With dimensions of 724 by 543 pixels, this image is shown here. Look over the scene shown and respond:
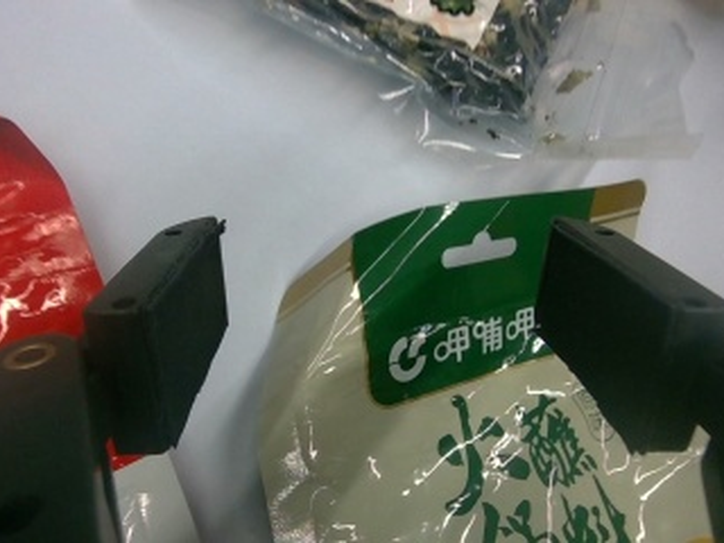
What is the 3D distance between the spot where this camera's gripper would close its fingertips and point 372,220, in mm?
50

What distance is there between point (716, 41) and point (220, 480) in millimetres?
302

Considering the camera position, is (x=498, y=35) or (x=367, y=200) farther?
(x=498, y=35)

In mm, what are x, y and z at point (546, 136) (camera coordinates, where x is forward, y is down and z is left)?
(171, -47, -64)

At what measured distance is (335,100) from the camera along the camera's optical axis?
6.82 inches

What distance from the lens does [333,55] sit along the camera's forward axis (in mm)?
182

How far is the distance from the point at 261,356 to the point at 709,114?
22.8cm

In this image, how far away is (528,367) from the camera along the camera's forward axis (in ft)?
0.469

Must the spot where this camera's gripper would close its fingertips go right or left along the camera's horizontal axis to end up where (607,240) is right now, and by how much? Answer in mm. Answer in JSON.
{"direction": "right", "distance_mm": 44}

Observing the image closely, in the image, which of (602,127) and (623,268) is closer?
(623,268)

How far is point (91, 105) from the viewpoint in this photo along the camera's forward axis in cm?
14.9

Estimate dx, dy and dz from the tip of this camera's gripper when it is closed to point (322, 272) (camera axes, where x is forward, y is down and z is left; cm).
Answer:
(2.7, 0.5, 1.3)

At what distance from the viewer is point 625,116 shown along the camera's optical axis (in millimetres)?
210

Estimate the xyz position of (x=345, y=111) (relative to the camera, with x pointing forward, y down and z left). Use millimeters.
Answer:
(172, -56, 6)

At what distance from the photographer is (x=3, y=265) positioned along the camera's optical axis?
0.375 feet

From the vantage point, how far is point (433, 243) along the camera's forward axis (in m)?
0.125

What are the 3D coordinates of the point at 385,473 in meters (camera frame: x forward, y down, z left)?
(0.125, 0.052, -0.006)

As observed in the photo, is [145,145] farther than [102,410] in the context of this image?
Yes

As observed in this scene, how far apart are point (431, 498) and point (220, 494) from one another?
0.173 feet

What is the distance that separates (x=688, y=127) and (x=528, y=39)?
0.088 meters

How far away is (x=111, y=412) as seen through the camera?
74 mm

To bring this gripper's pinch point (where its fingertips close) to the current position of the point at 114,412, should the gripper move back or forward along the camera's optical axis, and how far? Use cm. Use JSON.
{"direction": "back", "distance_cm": 3.4}

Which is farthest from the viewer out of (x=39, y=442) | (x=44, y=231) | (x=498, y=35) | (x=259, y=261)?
(x=498, y=35)

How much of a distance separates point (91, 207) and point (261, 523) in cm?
9.6

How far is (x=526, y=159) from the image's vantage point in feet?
0.607

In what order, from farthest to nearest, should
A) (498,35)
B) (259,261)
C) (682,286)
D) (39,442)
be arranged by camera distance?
(498,35), (259,261), (682,286), (39,442)

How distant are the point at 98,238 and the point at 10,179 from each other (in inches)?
0.97
